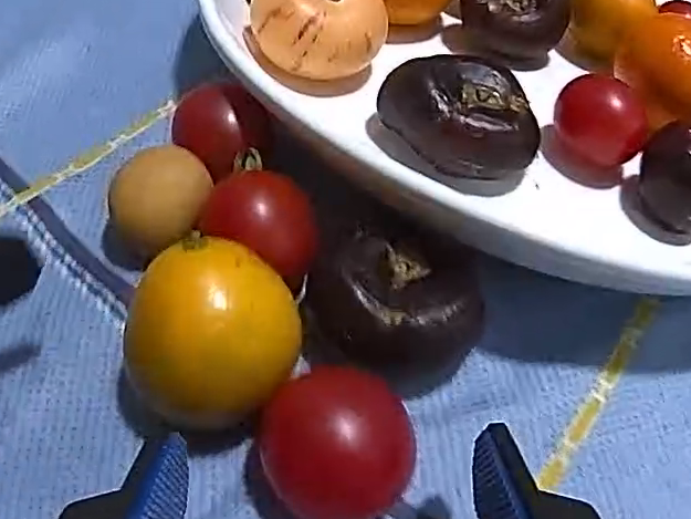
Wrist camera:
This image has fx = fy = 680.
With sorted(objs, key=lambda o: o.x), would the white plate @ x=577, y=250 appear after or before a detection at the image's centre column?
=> after
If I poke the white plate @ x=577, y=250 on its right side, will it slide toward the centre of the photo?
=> yes
